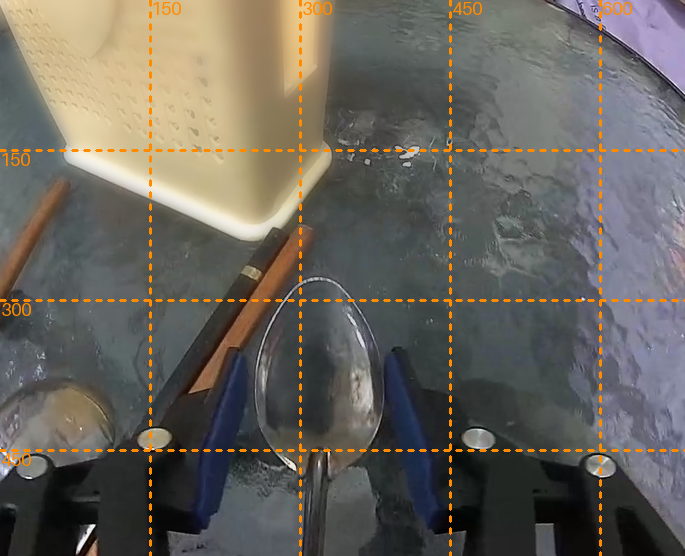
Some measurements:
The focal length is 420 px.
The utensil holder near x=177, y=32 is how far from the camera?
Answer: 92 millimetres
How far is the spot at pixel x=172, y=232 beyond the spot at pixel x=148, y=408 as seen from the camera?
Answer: 39 millimetres
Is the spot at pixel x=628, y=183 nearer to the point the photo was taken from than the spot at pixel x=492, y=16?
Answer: yes
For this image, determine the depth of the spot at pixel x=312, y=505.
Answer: 104 millimetres
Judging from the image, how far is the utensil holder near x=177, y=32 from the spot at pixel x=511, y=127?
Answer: 186 millimetres
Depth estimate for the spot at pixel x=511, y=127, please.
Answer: 214 millimetres
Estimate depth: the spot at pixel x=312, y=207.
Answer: 173 millimetres
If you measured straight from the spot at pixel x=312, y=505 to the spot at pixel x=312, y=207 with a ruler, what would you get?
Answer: 115 millimetres
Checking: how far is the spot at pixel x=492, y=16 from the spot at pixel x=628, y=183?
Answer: 219 millimetres
